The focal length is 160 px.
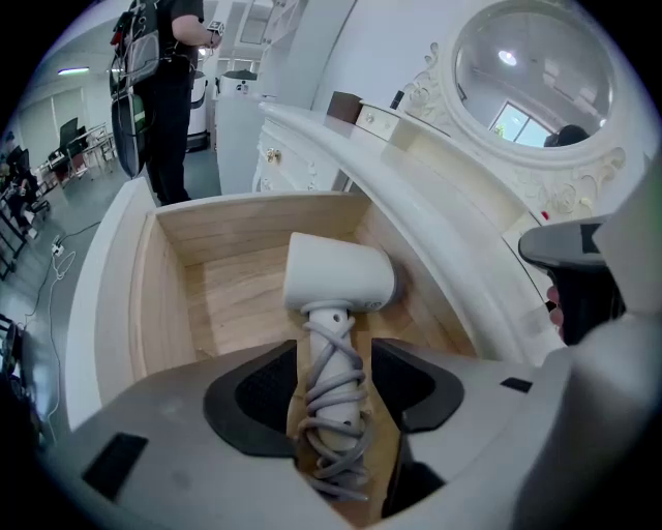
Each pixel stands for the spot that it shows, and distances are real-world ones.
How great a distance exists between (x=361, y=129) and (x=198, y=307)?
1.811 feet

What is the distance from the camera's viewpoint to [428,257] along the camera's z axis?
0.097m

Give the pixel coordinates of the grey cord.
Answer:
(339, 396)

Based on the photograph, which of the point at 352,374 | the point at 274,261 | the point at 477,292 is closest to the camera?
the point at 477,292

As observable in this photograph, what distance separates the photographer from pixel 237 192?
99.6 centimetres

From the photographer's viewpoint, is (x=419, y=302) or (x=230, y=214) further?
(x=419, y=302)

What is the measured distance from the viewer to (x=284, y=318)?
149 millimetres

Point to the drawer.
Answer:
(166,300)

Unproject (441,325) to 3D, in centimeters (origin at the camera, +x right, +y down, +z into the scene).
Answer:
(13.2, 7.4, 16.4)

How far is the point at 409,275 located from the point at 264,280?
0.578 feet

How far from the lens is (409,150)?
1.338 ft

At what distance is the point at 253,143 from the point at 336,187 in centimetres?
104.4

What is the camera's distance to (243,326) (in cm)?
13.0

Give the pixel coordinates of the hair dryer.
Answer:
(336, 271)

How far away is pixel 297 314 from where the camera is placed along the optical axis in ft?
0.512

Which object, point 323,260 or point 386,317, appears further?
point 386,317

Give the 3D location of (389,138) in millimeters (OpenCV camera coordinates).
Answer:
(157, -360, 356)

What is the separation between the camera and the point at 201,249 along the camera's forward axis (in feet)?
0.437

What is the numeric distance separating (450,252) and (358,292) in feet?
0.249

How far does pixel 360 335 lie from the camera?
6.75 inches
